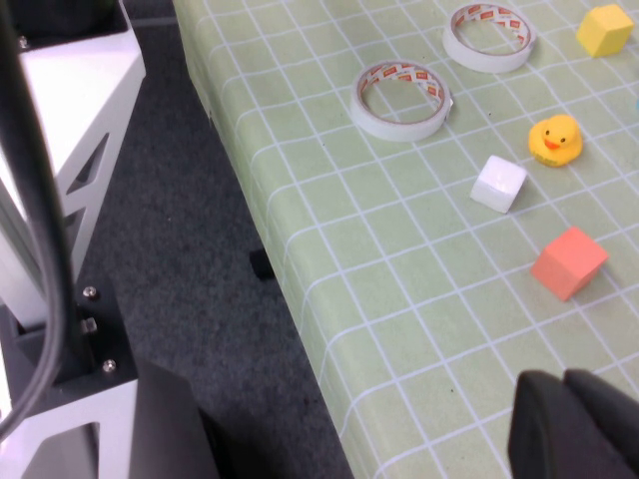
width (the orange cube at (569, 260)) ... 51 millimetres
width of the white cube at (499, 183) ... 34 millimetres
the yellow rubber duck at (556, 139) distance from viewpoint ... 529 millimetres
